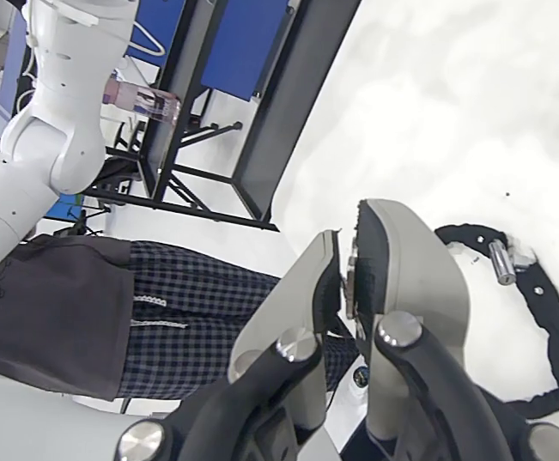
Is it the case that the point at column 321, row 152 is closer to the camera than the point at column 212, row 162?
Yes.
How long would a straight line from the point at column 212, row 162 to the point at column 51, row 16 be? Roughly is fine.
92 inches.
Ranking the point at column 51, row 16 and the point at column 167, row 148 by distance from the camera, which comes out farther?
The point at column 167, row 148.
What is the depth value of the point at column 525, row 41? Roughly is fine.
17 inches.
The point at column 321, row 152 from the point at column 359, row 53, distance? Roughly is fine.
7 inches.
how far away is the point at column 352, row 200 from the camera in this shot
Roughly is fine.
26 inches.
